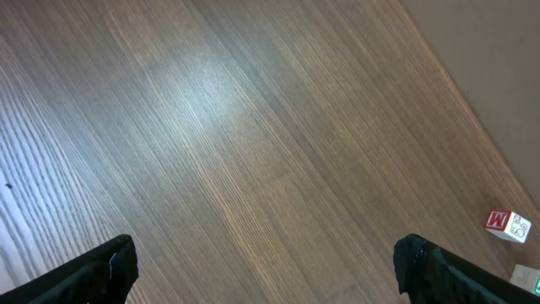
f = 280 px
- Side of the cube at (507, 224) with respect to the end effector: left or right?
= right
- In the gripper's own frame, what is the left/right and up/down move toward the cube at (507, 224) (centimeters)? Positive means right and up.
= [30.6, -16.4]
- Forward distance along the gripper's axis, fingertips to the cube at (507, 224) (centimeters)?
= 20.3
